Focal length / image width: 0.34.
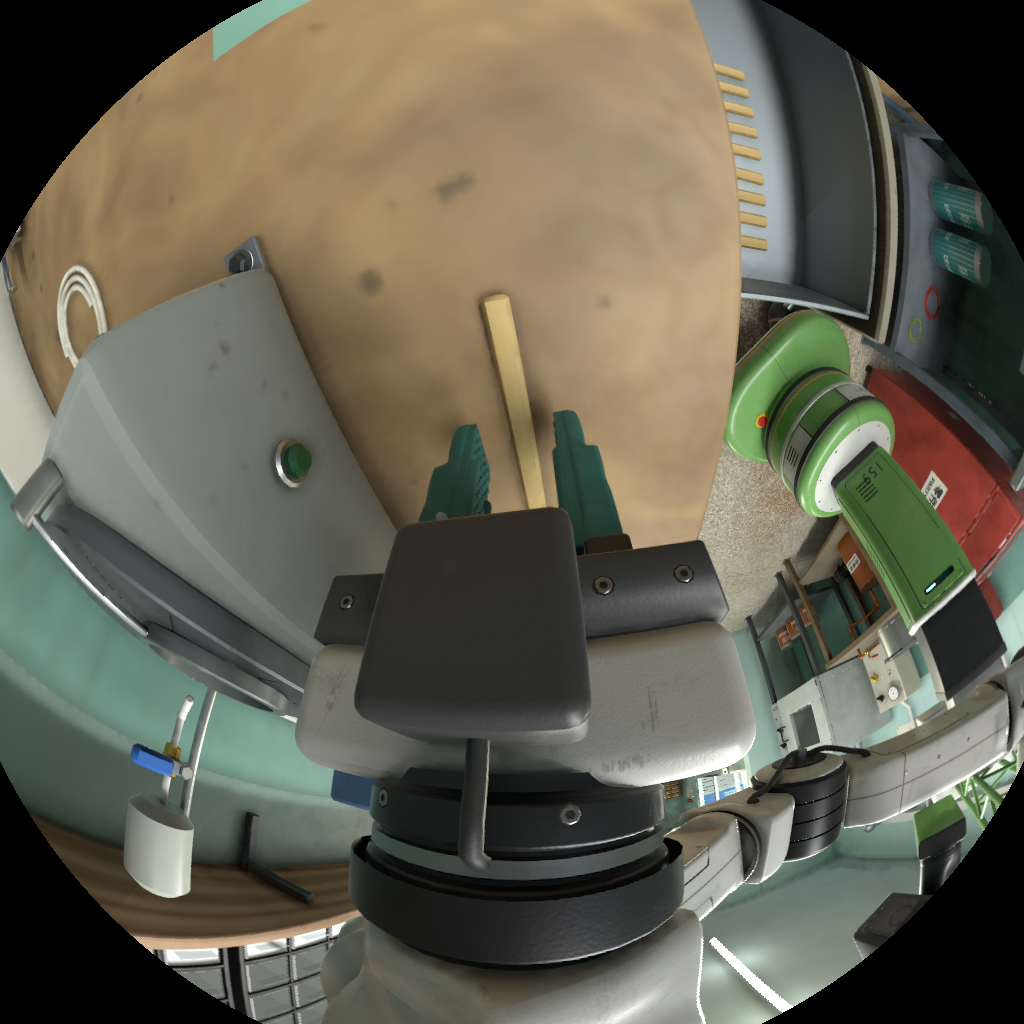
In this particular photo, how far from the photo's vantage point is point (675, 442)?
175 mm

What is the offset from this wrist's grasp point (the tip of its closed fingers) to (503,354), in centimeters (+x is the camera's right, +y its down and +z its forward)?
(-0.7, -3.7, -1.6)

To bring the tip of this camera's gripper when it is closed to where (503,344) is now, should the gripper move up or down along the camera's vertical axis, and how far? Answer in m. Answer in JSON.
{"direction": "up", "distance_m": 0.041}

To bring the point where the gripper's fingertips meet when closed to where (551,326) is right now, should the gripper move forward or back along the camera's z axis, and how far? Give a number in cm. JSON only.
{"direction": "back", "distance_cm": 2.0}

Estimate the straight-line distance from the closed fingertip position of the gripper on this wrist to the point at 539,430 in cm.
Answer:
2.4

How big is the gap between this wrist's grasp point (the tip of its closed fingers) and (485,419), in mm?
27

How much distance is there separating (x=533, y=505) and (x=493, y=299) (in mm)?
118

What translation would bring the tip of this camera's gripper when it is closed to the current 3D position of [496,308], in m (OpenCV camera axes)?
(-0.010, -0.052, -0.030)

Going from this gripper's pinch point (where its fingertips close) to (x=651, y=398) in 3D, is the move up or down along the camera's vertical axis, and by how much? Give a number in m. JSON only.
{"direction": "up", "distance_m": 0.026}

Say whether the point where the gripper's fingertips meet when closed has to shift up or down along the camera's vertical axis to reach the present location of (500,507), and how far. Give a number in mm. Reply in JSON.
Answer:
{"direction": "down", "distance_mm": 29}

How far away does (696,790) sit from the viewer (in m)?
3.82

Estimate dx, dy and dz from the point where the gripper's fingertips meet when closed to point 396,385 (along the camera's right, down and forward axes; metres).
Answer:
(-0.061, -0.031, 0.000)

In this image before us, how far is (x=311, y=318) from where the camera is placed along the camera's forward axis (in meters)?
0.13

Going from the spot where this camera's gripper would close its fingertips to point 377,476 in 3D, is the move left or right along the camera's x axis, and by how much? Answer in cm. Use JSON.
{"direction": "left", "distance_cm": 8.5}

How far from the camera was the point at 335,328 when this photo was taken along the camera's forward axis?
13.2 centimetres

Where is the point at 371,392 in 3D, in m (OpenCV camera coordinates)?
(-0.071, -0.061, 0.157)

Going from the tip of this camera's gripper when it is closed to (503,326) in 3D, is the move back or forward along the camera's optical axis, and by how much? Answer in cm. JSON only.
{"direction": "back", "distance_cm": 2.5}

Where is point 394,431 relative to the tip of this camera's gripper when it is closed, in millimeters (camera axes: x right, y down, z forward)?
(-67, -12, 19)
